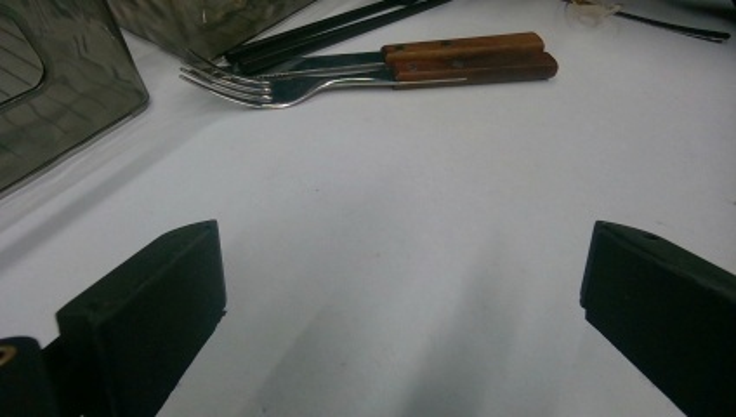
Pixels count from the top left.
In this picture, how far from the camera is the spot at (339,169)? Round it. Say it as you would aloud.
Seven inches.
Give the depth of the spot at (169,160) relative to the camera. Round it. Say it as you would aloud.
Seven inches.
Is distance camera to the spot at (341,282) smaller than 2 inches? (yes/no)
No.
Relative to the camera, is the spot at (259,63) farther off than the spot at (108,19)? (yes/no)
Yes.
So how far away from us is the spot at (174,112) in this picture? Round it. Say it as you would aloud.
Seven inches.
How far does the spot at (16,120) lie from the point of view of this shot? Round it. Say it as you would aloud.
Six inches.
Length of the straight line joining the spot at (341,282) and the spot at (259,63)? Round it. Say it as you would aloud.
Five inches.
